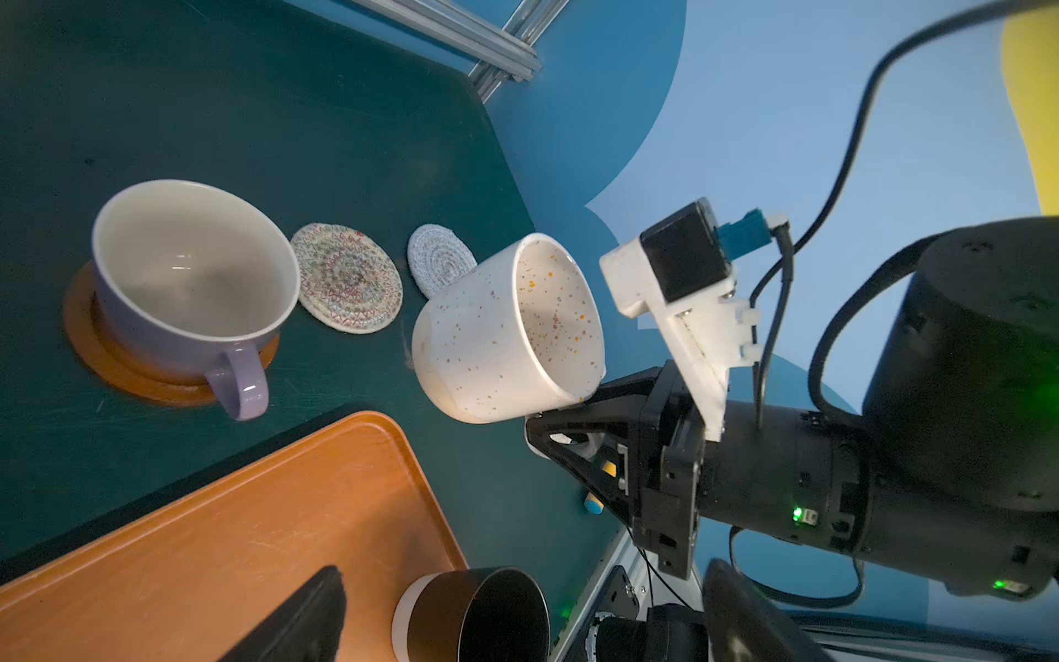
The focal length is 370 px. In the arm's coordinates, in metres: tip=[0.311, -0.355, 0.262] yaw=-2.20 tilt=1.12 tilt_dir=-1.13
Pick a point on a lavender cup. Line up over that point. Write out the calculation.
Lavender cup: pixel (196, 263)
Spot straight below the gripper: (261, 565)
Offset right in the image ≈ -0.089 m
Offset up in the image ≈ 0.176 m
Image right, in the arm's axes = (cos(yaw), sin(yaw)) = (cos(-2.20), sin(-2.20)) = (-0.589, -0.808)
Image up, in the arm's axes = (-sin(yaw), cos(yaw)) = (0.808, -0.589)
Move = offset right × image right + offset up × image up = -0.089 × (-0.589, -0.808) + 0.176 × (0.808, -0.589) = (0.195, -0.032) m
Target = tip + move = (0.311, -0.355) + (0.195, -0.032) = (0.506, -0.387) m
Distance to move = √(0.195² + (-0.032)²) = 0.198 m
Lined up to begin with (within 0.02 m)? 0.198 ≥ 0.02, so no
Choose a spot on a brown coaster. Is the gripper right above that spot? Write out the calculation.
Brown coaster: pixel (119, 368)
Spot straight below the gripper: (261, 565)
Offset right in the image ≈ -0.103 m
Offset up in the image ≈ 0.102 m
Image right, in the arm's axes = (cos(yaw), sin(yaw)) = (cos(-2.20), sin(-2.20)) = (-0.589, -0.808)
Image up, in the arm's axes = (-sin(yaw), cos(yaw)) = (0.808, -0.589)
Move = offset right × image right + offset up × image up = -0.103 × (-0.589, -0.808) + 0.102 × (0.808, -0.589) = (0.143, 0.023) m
Target = tip + move = (0.311, -0.355) + (0.143, 0.023) = (0.454, -0.332) m
Distance to move = √(0.143² + 0.023²) = 0.145 m
Lined up (within 0.02 m)? 0.145 ≥ 0.02, so no
